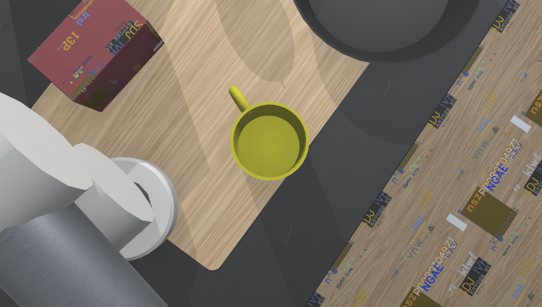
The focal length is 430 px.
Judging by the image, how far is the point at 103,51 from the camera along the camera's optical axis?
45.8 centimetres

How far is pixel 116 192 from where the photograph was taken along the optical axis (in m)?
0.349

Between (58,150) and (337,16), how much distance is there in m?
0.374

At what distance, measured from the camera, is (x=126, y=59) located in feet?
1.599

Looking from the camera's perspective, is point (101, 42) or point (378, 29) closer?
point (101, 42)

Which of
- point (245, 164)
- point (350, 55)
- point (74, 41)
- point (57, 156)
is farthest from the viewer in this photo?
point (245, 164)

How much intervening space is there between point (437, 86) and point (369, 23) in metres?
0.118

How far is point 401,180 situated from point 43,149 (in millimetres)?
1003

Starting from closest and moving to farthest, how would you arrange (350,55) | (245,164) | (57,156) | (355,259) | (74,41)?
1. (57,156)
2. (74,41)
3. (350,55)
4. (245,164)
5. (355,259)

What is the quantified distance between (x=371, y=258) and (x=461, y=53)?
0.718 m

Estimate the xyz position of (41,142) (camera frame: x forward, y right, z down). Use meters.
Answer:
(0.295, -0.158, -0.007)

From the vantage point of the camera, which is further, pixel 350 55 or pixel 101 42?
pixel 350 55

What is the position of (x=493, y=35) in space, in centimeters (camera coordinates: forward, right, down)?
(117.8, 61.2, -32.4)

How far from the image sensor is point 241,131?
53.3 centimetres

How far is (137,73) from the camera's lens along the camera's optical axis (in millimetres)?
539

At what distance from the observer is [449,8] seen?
541mm

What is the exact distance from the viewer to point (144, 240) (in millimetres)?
494

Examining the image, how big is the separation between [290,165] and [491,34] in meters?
0.933

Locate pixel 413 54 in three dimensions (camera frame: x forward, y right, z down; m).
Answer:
(0.515, 0.172, -0.119)

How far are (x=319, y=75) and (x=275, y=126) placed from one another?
8.7cm

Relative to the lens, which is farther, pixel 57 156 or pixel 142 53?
pixel 142 53

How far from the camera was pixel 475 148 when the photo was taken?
116.1 centimetres

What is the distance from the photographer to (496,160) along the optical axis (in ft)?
3.808
